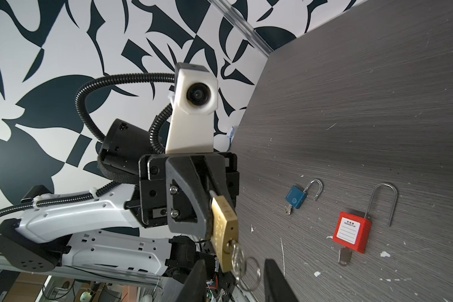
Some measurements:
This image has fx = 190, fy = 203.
Operator: To tow the red padlock at (353,228) closer to the centre of the photo, which side of it should the rope be tied to, right or left?
Robot: left
Operator: If you stood in front of the camera looking at it, would the red padlock at (353,228) be on your left?
Robot: yes
